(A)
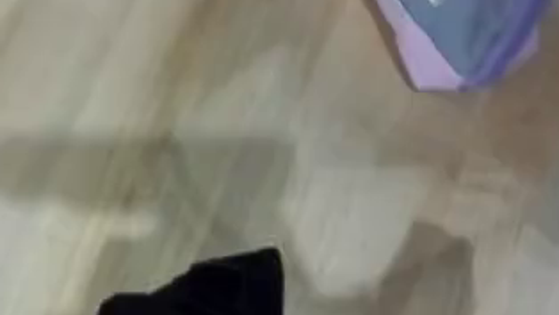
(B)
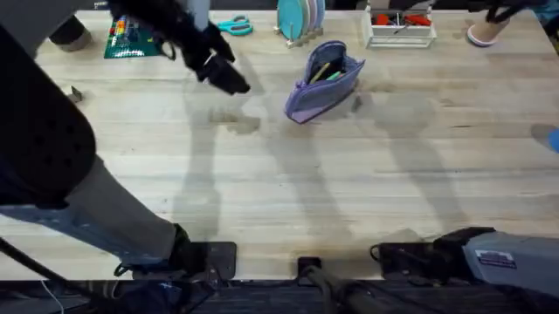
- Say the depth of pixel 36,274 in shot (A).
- 11.6 in.
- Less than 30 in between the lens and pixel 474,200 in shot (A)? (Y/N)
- Y.
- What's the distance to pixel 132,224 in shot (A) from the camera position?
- 12.0 in.
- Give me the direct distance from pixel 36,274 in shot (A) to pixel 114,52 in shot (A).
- 4.3 in.
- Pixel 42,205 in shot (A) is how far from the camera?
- 11.8 in.
